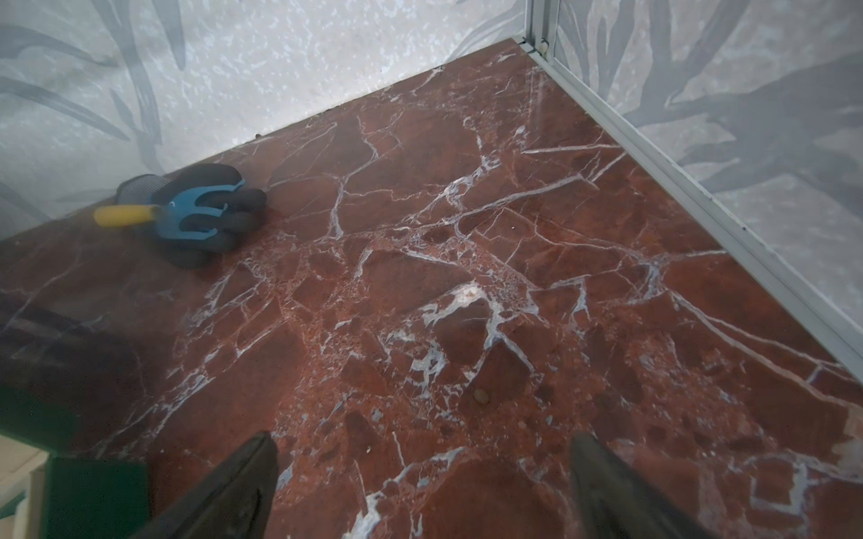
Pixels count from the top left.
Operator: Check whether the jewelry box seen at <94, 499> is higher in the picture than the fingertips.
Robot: No.
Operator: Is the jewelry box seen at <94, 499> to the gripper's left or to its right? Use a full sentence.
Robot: The side of the gripper that the jewelry box seen at <94, 499> is on is the left.
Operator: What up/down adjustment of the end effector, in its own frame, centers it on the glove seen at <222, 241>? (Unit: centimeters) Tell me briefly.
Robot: Move the gripper 2.2 centimeters down.
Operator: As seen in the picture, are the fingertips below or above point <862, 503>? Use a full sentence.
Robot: In the picture, the fingertips are above point <862, 503>.
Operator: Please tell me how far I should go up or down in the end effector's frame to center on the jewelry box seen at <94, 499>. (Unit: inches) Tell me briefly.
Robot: Shift 4.6 inches down.
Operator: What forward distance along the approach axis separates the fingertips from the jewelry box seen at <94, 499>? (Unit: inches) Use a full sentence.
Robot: Depth-wise, along the approach, the jewelry box seen at <94, 499> lies in front of the fingers by 1.8 inches.
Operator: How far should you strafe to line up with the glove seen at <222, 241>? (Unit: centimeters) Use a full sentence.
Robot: The left/right displacement of the glove seen at <222, 241> relative to the tool tip is 20.1 centimeters left.
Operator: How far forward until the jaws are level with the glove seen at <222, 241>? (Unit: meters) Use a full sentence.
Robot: Along the tool axis, the glove seen at <222, 241> sits beyond the tool tip by 0.219 meters.
